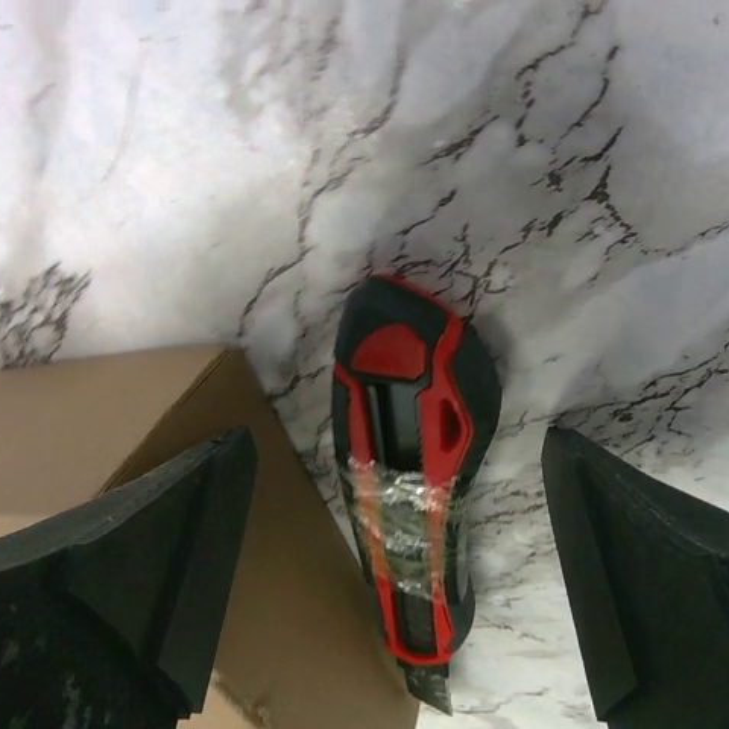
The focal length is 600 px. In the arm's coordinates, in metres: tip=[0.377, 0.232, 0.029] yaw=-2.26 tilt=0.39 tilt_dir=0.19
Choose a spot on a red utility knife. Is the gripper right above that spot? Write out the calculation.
Red utility knife: pixel (416, 380)
Going straight down, the gripper lands at: (395, 446)
Error right in the picture ≈ 0.007 m
Error up in the picture ≈ 0.024 m
Picture right, in the arm's axes = (cos(yaw), sin(yaw)) = (cos(-2.26), sin(-2.26)) = (-0.636, -0.772)
Picture up, in the arm's axes = (-sin(yaw), cos(yaw)) = (0.772, -0.636)
Move = error right × picture right + error up × picture up = 0.007 × (-0.636, -0.772) + 0.024 × (0.772, -0.636) = (0.014, -0.021) m
Target = tip + move = (0.377, 0.232) + (0.014, -0.021) = (0.391, 0.211) m
Distance to move = √(0.014² + (-0.021)²) = 0.025 m
Lined up (within 0.02 m)? 0.025 ≥ 0.02, so no
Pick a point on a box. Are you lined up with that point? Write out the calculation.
Box: pixel (28, 444)
Going straight down, the gripper lands at: (395, 446)
Error right in the picture ≈ -0.088 m
Error up in the picture ≈ 0.003 m
Picture right, in the arm's axes = (cos(yaw), sin(yaw)) = (cos(-2.26), sin(-2.26)) = (-0.636, -0.772)
Picture up, in the arm's axes = (-sin(yaw), cos(yaw)) = (0.772, -0.636)
Move = error right × picture right + error up × picture up = -0.088 × (-0.636, -0.772) + 0.003 × (0.772, -0.636) = (0.058, 0.066) m
Target = tip + move = (0.377, 0.232) + (0.058, 0.066) = (0.435, 0.298) m
Distance to move = √(0.058² + 0.066²) = 0.088 m
Lined up (within 0.02 m)? 0.088 ≥ 0.02, so no
